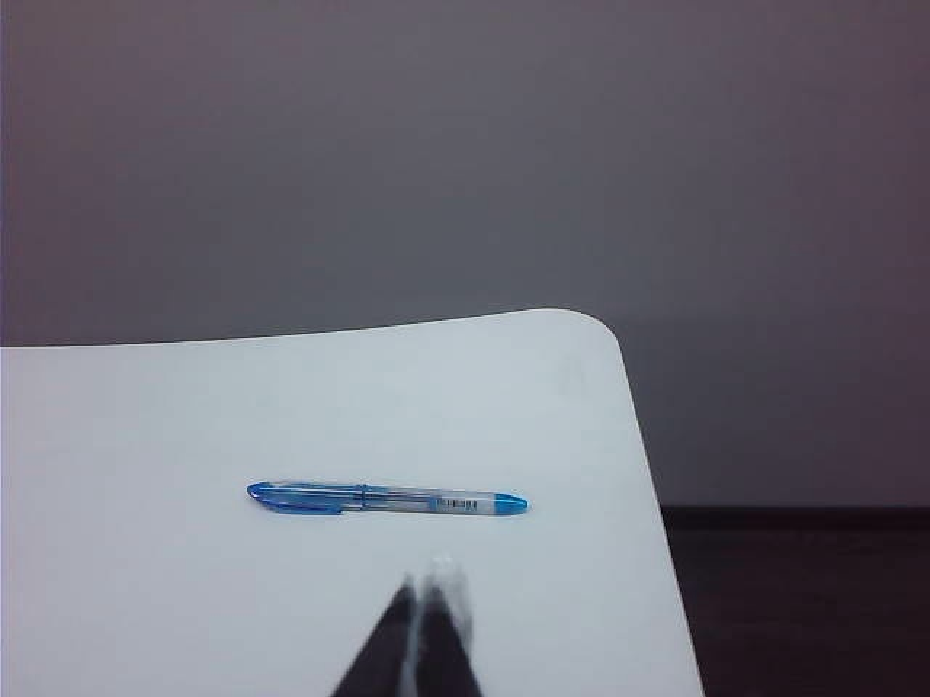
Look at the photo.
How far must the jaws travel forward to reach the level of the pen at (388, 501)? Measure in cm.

~20 centimetres

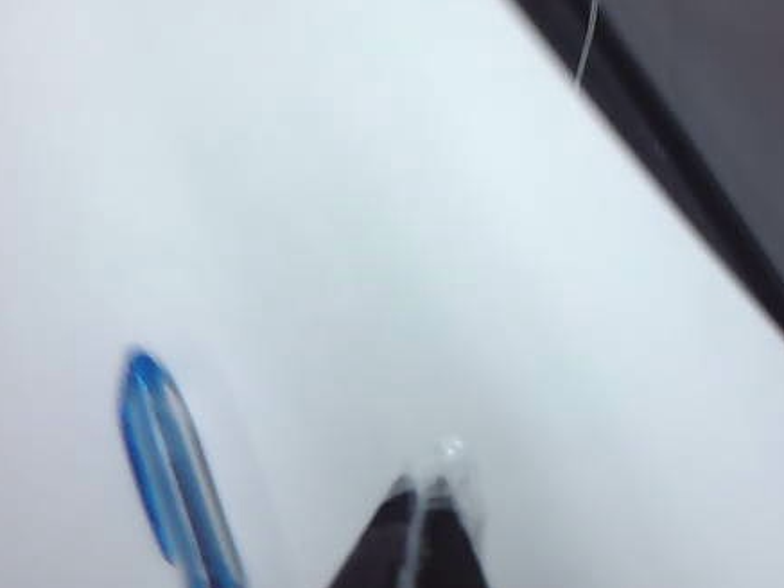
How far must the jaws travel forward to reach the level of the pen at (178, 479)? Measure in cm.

~8 centimetres

